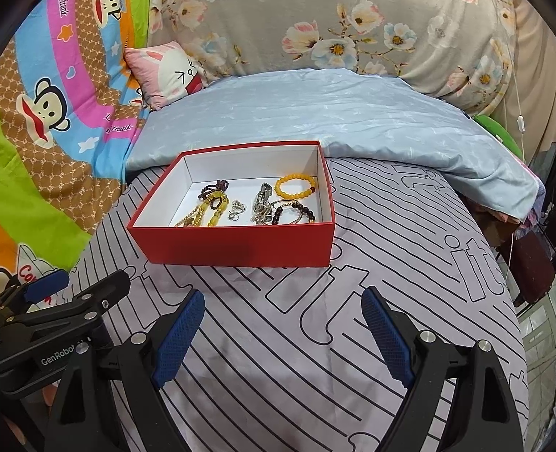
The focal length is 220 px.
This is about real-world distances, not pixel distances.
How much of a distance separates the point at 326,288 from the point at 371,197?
0.550 feet

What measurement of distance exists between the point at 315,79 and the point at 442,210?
2.751 feet

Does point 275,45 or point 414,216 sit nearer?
point 414,216

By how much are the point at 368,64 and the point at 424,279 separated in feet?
3.636

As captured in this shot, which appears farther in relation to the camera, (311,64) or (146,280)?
(311,64)

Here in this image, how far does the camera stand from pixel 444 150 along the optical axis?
377mm

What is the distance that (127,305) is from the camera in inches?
8.57

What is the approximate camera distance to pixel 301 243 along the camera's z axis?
21.3cm

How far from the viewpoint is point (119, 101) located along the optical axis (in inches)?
21.63

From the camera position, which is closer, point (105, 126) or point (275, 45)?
point (105, 126)

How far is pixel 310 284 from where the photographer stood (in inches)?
8.94

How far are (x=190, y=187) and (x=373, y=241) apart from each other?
0.311 metres

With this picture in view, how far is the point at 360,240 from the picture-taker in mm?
260

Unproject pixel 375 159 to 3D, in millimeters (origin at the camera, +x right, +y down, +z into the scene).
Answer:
(185, -129, 390)

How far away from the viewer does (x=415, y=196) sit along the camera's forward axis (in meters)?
0.309

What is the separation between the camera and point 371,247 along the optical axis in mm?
252

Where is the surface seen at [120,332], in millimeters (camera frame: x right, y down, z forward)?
(-185, 121, 192)

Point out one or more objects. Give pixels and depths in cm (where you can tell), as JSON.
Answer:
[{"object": "dark bead bracelet", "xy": [295, 211]}, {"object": "yellow bead necklace", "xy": [210, 211]}, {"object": "metal watch", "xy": [261, 202], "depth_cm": 31.3}, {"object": "orange bead bracelet", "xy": [295, 186]}]
